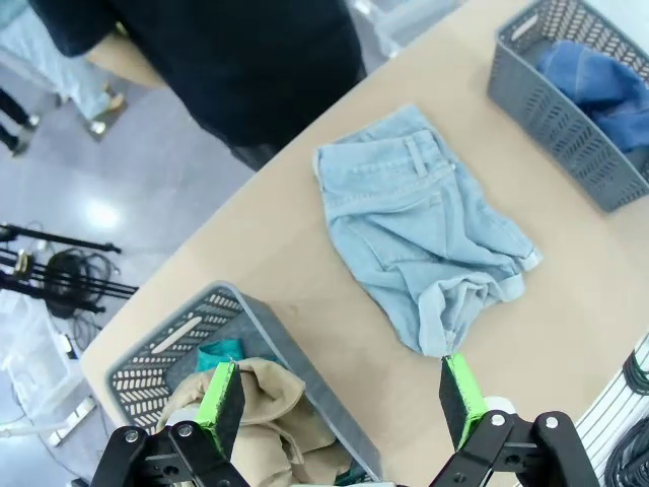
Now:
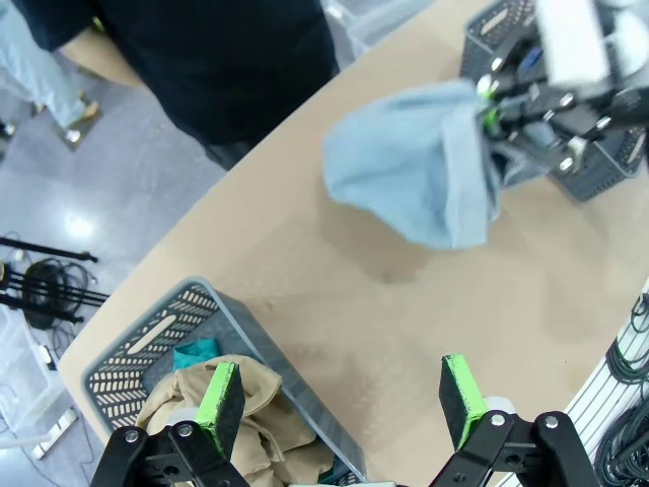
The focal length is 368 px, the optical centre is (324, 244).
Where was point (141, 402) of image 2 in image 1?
[163, 399]
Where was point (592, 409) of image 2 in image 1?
[606, 419]
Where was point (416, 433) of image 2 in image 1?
[433, 439]
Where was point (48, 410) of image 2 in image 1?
[66, 398]
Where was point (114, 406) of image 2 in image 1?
[136, 403]
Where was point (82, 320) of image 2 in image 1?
[104, 310]
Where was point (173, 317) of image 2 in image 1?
[199, 318]
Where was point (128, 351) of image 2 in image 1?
[152, 351]
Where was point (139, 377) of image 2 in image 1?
[162, 375]
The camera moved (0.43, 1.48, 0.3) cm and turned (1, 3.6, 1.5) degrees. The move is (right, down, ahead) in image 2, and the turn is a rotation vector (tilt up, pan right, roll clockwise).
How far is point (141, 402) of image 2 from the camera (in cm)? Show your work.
In image 1: (163, 399)
Lens distortion: too large to triangulate
Depth by eye ≈ 43.6 cm
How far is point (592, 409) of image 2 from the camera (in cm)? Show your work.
In image 1: (606, 419)
Lens distortion: too large to triangulate
Depth by eye ≈ 51.0 cm
